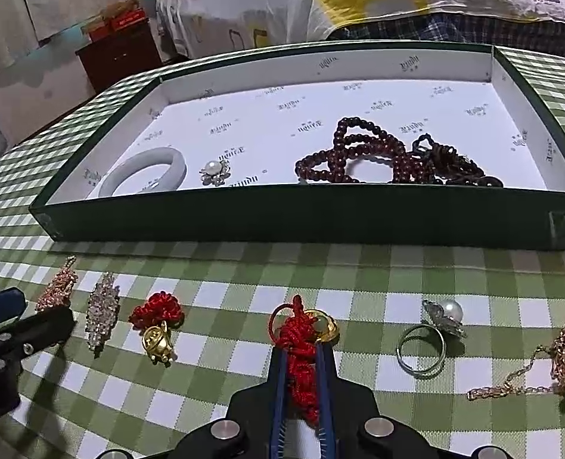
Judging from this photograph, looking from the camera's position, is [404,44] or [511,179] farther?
[404,44]

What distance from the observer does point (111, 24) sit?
180.7 centimetres

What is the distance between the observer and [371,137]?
0.222 meters

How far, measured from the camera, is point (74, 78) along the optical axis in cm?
210.6

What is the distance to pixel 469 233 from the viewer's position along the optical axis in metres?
0.149

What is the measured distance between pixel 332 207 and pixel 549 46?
972mm

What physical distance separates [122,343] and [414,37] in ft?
2.119

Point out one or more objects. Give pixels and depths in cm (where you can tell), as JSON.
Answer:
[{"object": "red corded charm", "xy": [301, 351], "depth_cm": 12.7}, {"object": "pearl ring", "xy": [435, 338]}, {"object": "green tray", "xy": [297, 226], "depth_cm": 17.1}]

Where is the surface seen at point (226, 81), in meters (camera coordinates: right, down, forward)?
(-0.057, -0.149, 0.344)

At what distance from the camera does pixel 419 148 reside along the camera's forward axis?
21.1cm

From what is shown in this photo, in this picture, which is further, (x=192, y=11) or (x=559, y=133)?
(x=192, y=11)

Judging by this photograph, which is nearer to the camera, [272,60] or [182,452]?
[182,452]

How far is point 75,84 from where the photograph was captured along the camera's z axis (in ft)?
6.991

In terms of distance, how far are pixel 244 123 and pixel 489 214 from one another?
8.20 inches

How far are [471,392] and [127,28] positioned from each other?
2.316 m

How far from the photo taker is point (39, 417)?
0.443 feet

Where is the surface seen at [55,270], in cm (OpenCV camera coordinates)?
(-15.5, 2.4, 21.4)

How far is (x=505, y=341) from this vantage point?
0.387 ft
